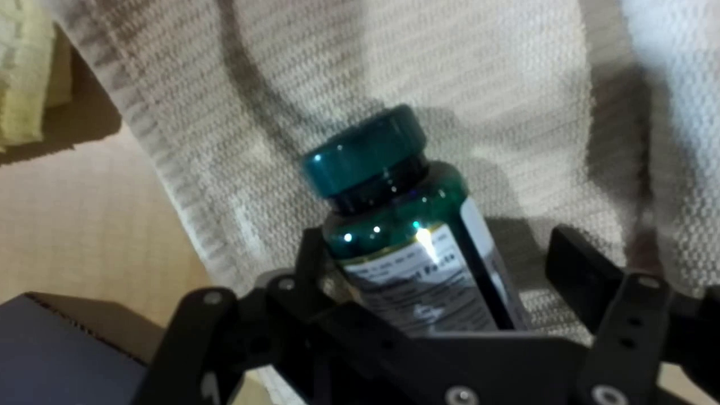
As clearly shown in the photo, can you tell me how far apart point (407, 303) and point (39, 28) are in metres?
0.154

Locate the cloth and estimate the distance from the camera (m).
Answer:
(507, 101), 0.154 m

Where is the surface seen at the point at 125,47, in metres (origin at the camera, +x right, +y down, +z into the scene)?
(-0.082, -0.054, 0.146)

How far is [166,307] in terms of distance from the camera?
176 mm

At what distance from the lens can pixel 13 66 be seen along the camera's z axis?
13.6 centimetres

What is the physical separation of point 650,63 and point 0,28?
221 millimetres

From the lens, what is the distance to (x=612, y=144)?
0.156 meters

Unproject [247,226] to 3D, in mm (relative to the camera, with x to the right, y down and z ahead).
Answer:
(-44, 9, 164)

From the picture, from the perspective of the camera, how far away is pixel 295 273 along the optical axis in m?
0.121

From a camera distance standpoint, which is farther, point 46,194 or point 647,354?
point 46,194

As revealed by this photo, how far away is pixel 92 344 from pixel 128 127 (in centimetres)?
9.1

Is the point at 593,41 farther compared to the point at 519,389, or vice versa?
the point at 593,41

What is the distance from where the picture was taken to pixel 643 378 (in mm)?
74

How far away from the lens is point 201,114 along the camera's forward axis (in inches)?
6.11

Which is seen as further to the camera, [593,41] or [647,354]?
[593,41]

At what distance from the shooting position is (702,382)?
0.368 ft

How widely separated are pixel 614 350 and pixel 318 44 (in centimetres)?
12.7

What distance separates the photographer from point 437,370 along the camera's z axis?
0.246 feet
